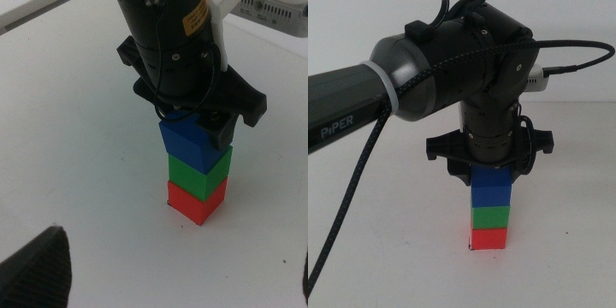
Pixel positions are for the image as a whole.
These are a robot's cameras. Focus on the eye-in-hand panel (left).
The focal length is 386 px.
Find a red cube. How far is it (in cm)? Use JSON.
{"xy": [194, 203], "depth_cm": 43.8}
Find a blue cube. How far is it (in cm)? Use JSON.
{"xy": [191, 142], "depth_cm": 35.2}
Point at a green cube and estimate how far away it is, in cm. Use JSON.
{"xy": [197, 175], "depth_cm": 39.5}
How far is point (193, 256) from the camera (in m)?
0.442
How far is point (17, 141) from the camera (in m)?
0.561
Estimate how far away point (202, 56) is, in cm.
27.0
